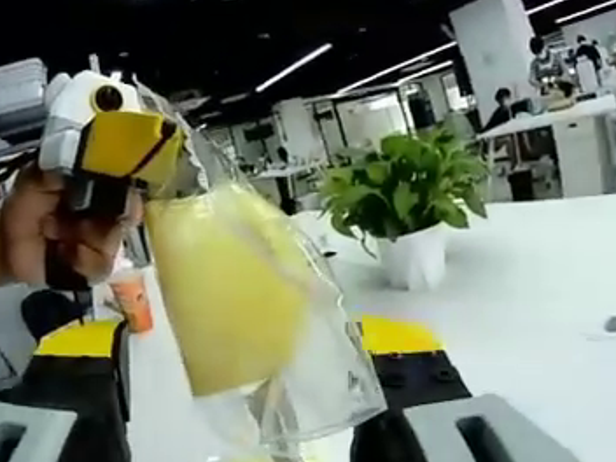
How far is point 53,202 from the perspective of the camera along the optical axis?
19.9 cm

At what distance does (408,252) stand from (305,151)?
19.087 ft

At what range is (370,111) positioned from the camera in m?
5.806

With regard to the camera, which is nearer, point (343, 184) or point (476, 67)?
point (343, 184)

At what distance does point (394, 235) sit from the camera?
2.372 feet

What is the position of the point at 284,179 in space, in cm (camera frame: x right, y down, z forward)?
(-40.9, -89.8, 637.5)

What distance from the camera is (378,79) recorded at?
5.996 metres

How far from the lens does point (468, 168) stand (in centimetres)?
67.0

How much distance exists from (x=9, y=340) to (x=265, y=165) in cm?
571.8

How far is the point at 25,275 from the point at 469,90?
645.6 centimetres

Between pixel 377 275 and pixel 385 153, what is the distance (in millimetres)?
329

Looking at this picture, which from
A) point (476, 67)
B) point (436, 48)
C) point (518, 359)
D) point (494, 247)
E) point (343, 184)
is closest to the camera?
point (518, 359)

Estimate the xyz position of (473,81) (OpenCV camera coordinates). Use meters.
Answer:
(2.753, -2.213, 5.153)

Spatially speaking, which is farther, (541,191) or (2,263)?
(541,191)

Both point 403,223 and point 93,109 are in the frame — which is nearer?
point 93,109

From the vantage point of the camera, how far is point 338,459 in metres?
0.372

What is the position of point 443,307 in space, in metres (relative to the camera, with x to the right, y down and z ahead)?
(0.254, 0.147, 0.647)

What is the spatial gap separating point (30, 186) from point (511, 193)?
4087 mm

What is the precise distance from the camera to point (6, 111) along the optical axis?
1515mm

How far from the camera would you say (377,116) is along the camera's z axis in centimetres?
576.4

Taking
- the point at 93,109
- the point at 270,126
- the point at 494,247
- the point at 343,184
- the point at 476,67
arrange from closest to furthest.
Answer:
the point at 93,109, the point at 343,184, the point at 494,247, the point at 476,67, the point at 270,126

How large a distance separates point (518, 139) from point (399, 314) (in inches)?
131.62

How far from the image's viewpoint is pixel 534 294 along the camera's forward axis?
0.558m
